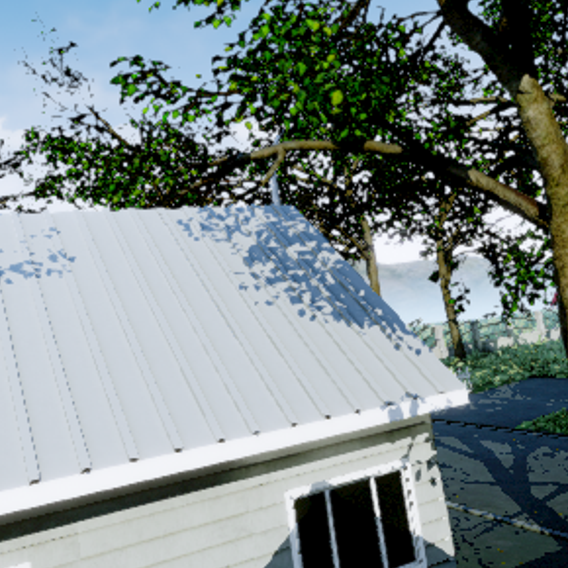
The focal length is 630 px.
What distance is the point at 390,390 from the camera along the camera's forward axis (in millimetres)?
8762

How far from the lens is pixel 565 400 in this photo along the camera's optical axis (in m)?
26.2

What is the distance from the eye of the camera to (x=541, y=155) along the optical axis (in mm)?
9983

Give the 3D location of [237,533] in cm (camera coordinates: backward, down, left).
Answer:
(-776, 280, 59)

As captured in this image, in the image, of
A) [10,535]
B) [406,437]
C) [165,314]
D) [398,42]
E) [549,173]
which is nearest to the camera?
[10,535]

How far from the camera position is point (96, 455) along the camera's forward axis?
260 inches

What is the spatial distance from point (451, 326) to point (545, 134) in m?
31.5

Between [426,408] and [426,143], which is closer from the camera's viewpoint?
[426,408]

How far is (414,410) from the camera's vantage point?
874 centimetres

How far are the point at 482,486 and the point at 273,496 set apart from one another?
10329mm

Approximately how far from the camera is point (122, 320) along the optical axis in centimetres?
820

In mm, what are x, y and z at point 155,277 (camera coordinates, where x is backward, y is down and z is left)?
(-9224, -137, 1930)

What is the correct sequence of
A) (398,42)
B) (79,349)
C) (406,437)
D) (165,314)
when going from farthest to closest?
(398,42), (406,437), (165,314), (79,349)

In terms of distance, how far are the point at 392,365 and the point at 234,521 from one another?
9.74 ft

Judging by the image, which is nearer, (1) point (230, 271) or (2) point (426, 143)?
(1) point (230, 271)

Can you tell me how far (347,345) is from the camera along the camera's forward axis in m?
9.26

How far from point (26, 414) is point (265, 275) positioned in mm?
4465

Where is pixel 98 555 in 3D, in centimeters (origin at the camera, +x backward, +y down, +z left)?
(-689, 277, 197)

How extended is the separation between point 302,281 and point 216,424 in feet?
11.5

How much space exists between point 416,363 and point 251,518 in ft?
10.2

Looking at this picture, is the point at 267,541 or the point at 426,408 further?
the point at 426,408

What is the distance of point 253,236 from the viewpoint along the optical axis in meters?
10.9

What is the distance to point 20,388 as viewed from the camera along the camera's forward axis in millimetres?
6865
